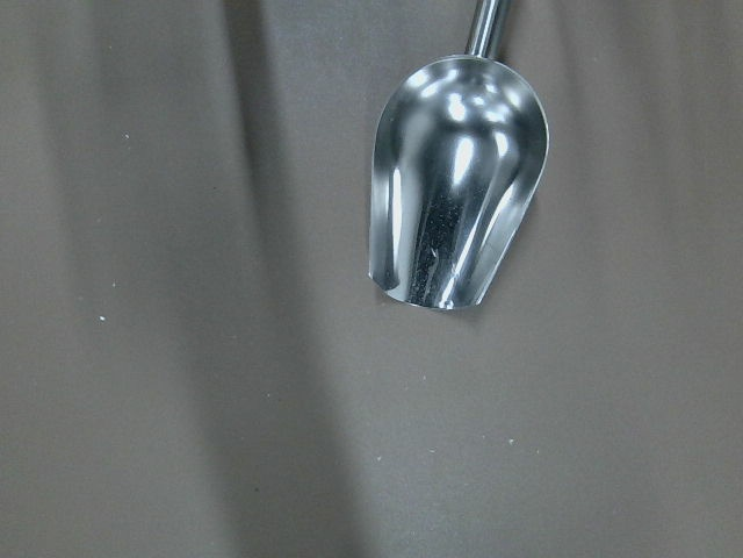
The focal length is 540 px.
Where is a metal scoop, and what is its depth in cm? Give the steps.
Location: (460, 150)
Edge pixels: (376, 140), (543, 164)
Span in pixels = √((543 − 376)² + (164 − 140)²) = 169 px
Physical span ≈ 9.6 cm
Depth = focal length × physical span / span in pixels = 540 × 9.6 / 169 = 30.7 cm
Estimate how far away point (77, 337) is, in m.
0.35
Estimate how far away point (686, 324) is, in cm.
33.7
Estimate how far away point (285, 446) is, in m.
0.35
